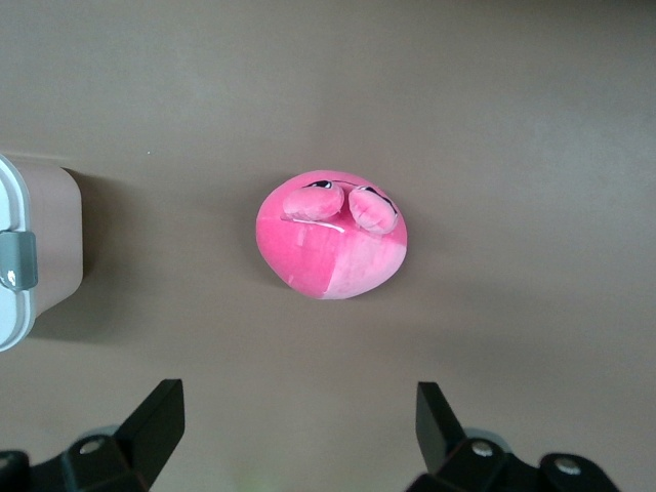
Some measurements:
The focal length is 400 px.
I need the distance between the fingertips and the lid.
Around 15.6 inches
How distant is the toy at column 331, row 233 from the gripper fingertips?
Around 10.8 inches
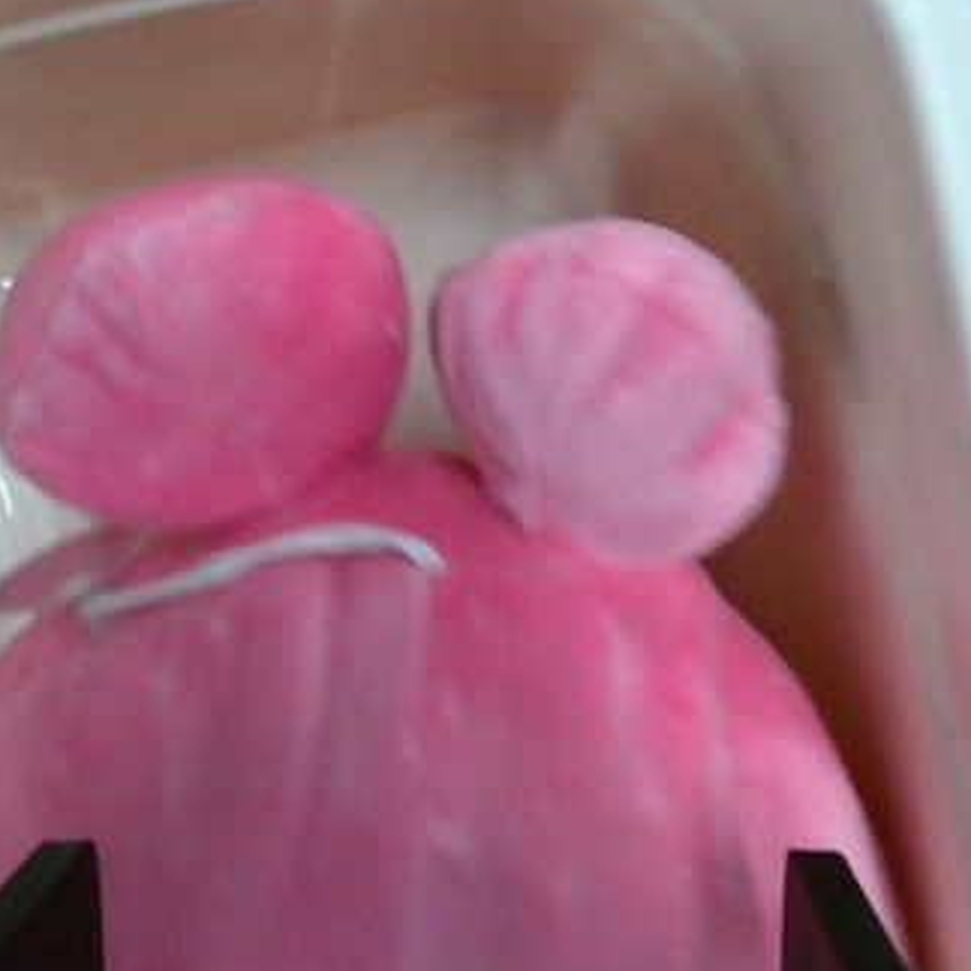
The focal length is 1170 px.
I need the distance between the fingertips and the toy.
Around 0.7 inches
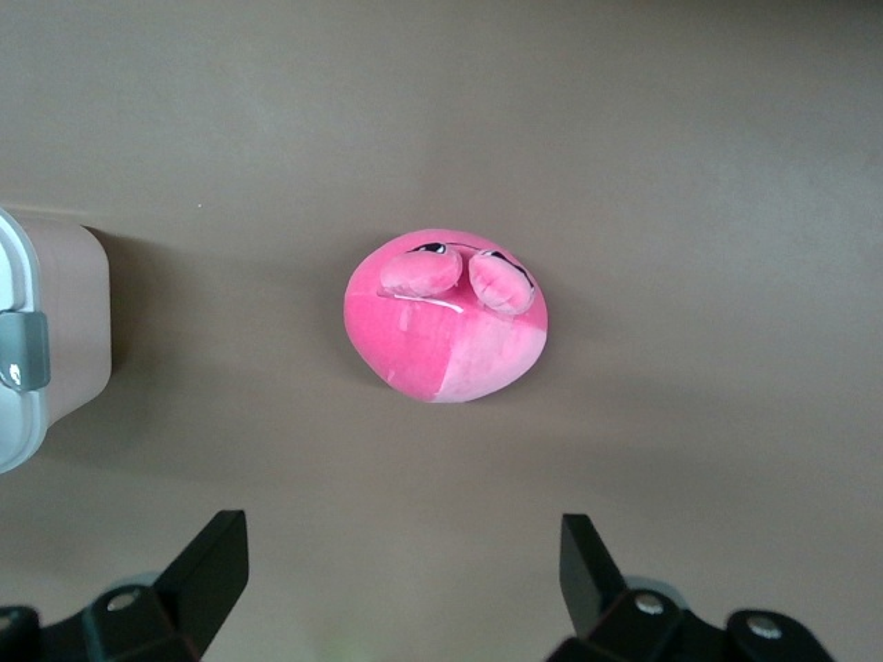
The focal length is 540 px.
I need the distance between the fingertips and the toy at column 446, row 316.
Around 10.9 inches
